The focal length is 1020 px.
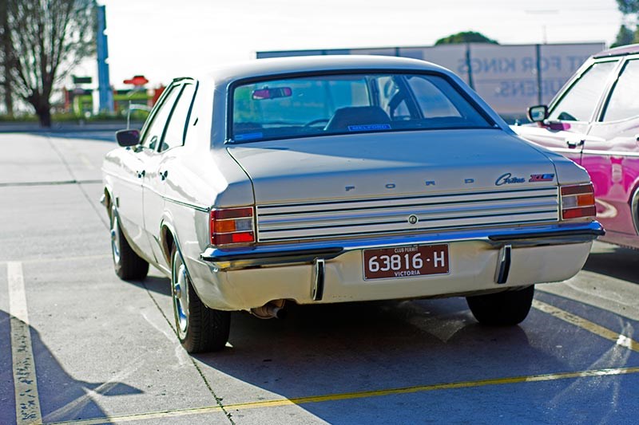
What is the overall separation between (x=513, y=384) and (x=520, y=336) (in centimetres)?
99

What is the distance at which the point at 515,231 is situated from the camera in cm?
493

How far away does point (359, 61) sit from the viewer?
19.9ft

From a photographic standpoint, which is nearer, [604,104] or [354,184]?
[354,184]

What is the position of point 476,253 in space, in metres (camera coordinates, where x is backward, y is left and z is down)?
(-4.91, -0.75, 0.20)

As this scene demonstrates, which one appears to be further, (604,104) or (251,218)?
(604,104)

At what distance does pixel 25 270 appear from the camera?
8641 mm

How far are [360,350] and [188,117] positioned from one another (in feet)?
5.54

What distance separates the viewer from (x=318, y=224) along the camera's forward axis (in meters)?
4.73

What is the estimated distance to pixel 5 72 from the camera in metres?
51.0

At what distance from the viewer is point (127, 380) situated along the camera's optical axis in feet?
16.7

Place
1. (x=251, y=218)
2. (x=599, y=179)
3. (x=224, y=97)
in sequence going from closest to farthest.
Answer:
(x=251, y=218) → (x=224, y=97) → (x=599, y=179)

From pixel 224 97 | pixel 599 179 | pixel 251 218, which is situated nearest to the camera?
pixel 251 218

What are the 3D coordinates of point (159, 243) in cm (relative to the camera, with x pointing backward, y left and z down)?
(-597, 94, 18)

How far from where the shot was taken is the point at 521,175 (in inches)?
195

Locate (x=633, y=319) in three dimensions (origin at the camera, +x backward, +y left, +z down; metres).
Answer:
(-6.17, -1.89, 0.65)

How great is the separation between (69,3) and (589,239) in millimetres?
49210

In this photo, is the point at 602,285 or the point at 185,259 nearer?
the point at 185,259

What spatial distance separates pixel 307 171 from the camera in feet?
15.8

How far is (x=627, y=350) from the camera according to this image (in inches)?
213

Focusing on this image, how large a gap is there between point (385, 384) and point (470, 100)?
6.19ft

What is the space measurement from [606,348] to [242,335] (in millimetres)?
2057

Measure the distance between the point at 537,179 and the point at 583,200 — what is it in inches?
11.6
